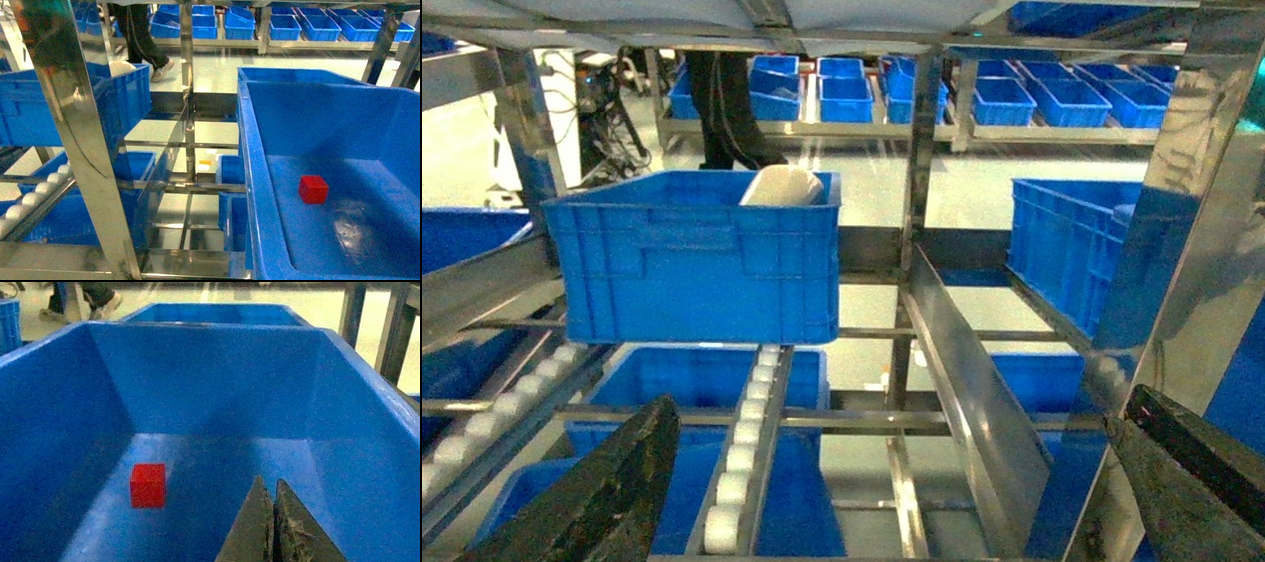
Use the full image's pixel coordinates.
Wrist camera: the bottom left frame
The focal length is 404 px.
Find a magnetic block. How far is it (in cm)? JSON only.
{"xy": [148, 484], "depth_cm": 43.5}
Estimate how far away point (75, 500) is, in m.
0.453
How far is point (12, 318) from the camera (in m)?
0.958
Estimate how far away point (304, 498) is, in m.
0.474
